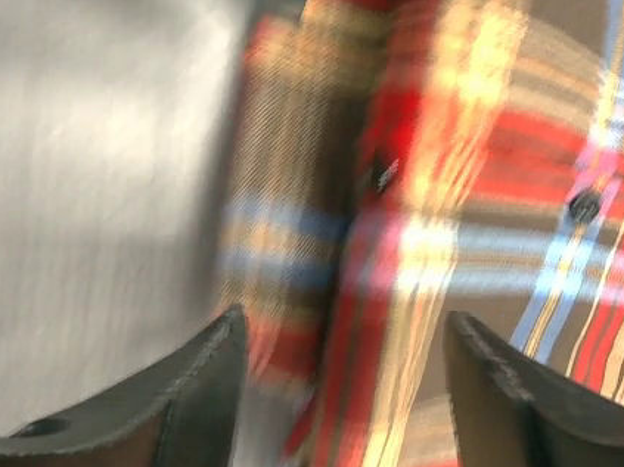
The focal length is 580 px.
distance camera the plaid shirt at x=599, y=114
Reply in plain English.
From the lens, the plaid shirt at x=599, y=114 is about 184 millimetres away.
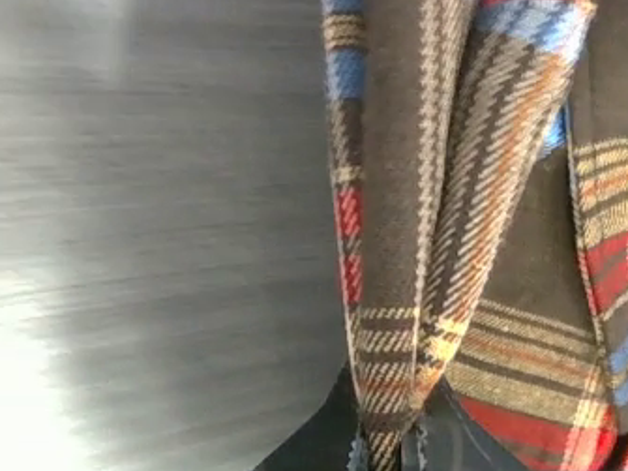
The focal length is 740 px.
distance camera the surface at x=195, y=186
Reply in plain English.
From the lens, the surface at x=195, y=186 is about 188 millimetres away.
